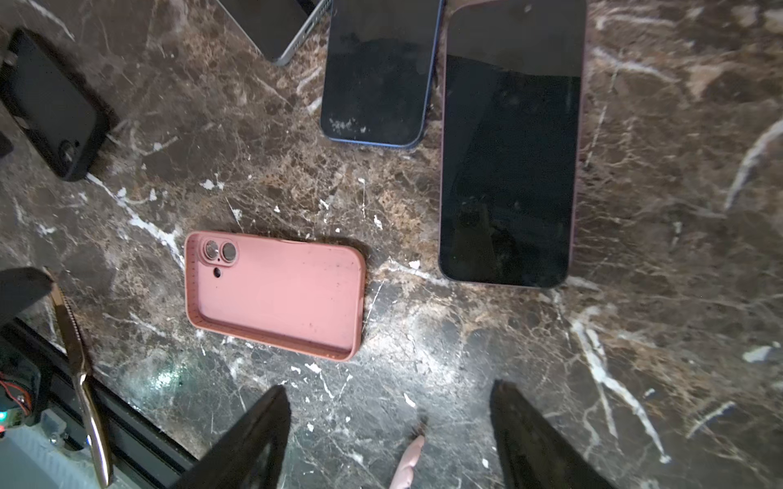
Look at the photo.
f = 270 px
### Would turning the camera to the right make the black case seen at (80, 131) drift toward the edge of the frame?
yes

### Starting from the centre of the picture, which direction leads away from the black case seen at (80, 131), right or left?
right

